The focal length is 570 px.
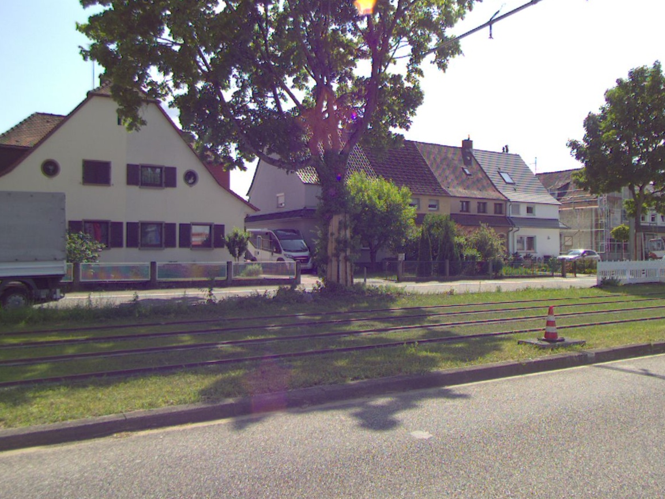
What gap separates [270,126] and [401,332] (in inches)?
314

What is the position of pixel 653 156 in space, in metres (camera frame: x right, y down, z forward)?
(13.90, -3.88, 24.81)

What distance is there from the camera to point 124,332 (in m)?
9.94

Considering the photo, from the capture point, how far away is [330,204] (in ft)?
58.3

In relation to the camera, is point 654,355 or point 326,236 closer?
point 654,355

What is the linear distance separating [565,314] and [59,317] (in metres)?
11.1

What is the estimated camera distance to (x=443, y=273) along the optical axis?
3055 centimetres

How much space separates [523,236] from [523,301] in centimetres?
3564

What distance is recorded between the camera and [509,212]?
47.9 meters

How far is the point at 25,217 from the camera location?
42.8 feet

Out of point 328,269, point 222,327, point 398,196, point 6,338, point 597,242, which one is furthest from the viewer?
point 597,242

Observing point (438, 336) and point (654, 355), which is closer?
point (654, 355)

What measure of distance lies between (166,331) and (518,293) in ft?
40.1

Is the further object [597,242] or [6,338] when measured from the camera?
[597,242]

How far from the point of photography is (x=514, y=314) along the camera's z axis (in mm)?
13065

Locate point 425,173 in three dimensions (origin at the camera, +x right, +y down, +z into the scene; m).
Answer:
(7.38, -5.75, 45.04)

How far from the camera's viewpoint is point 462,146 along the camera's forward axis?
50.9m

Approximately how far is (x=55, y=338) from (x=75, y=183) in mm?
18991

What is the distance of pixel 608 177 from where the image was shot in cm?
2606

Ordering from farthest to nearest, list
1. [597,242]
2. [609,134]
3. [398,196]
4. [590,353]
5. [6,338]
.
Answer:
1. [597,242]
2. [398,196]
3. [609,134]
4. [6,338]
5. [590,353]

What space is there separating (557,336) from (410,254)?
27804mm

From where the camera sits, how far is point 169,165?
93.7ft

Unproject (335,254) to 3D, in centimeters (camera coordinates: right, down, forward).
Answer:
(10, 15, 1783)
